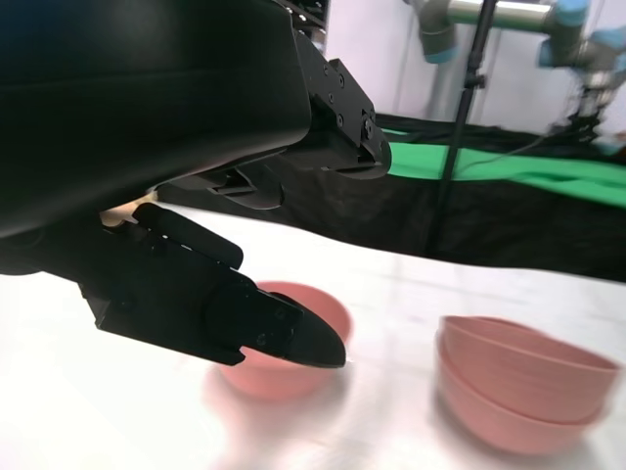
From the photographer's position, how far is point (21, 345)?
306 mm

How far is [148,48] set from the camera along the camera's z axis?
6.0cm

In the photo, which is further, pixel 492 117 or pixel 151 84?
pixel 492 117

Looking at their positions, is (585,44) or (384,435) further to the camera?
(585,44)

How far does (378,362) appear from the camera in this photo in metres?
0.357

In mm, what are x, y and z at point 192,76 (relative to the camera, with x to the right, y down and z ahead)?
(-21, -27, 65)

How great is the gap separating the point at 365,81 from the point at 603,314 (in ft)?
5.397

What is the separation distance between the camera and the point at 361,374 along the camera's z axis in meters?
0.339

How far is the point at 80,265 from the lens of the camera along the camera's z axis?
0.080m

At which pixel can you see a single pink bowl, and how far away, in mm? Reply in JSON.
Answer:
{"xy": [273, 376], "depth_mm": 261}

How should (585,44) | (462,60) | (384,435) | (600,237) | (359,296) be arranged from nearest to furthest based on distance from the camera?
1. (384,435)
2. (359,296)
3. (600,237)
4. (585,44)
5. (462,60)

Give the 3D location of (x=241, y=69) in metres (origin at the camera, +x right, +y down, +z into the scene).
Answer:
(-0.015, -0.031, 0.073)

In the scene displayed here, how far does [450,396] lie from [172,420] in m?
0.198

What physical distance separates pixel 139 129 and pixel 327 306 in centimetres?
28.7

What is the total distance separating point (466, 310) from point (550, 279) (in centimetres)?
20.5

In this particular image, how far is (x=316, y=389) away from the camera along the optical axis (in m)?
0.314

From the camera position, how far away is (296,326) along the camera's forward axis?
119 millimetres

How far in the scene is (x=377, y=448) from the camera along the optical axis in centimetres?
27.0
